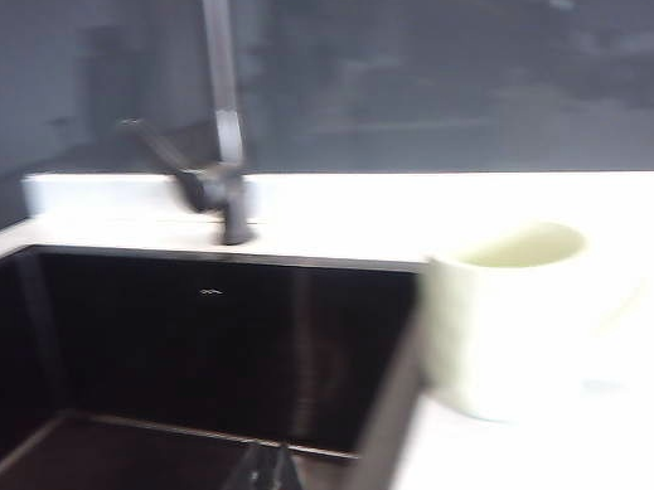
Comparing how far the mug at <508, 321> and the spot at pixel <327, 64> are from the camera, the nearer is the mug at <508, 321>.
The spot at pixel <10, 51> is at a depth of 29 in.
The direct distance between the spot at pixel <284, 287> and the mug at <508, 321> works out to 11 in.
